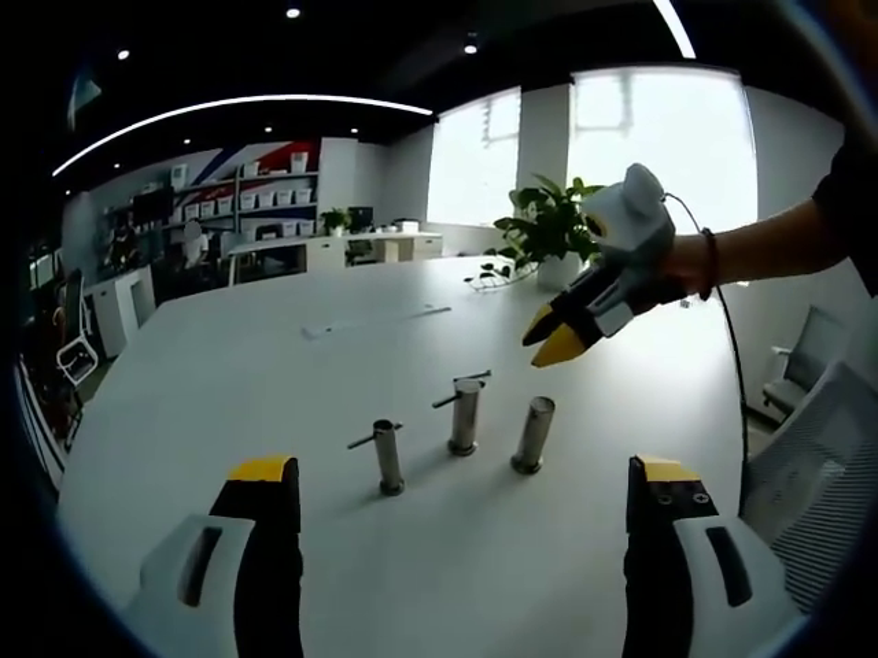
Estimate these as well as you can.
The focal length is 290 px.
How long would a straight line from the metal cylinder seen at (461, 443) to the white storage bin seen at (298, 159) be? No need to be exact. about 5689 mm
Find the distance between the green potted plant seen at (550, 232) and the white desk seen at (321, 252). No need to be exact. about 2555 mm
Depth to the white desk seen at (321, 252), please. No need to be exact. about 2650 mm
